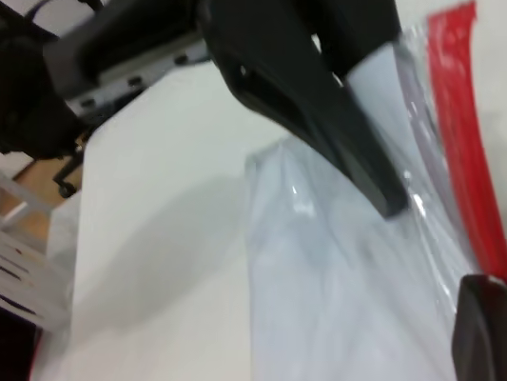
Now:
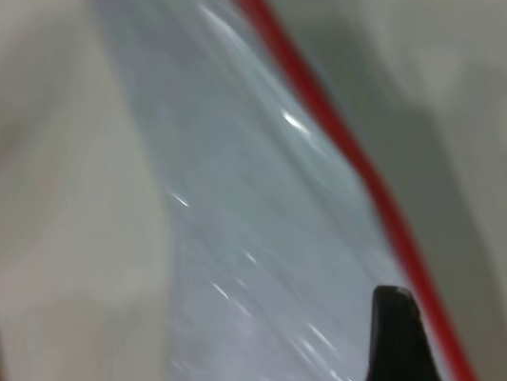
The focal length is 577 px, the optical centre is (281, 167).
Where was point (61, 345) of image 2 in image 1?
out of view
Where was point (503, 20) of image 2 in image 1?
out of view
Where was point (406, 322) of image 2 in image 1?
on the gripper
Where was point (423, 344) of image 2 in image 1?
on the gripper
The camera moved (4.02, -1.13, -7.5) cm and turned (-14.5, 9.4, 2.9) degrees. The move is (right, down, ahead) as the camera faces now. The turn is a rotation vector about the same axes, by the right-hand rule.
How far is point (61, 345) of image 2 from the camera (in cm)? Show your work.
Match in image 1: out of view, so can't triangulate
Depth ≈ 38.5 cm
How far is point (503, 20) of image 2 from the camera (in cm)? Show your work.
Match in image 1: out of view, so can't triangulate
Depth ≈ 29.3 cm
